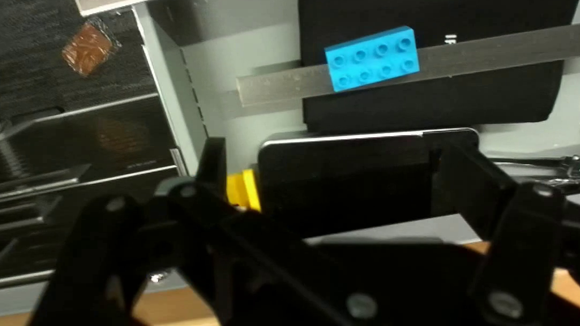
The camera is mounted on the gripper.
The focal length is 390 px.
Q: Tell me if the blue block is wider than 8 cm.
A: nope
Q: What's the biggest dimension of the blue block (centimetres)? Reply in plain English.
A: I make the blue block about 6.5 cm.
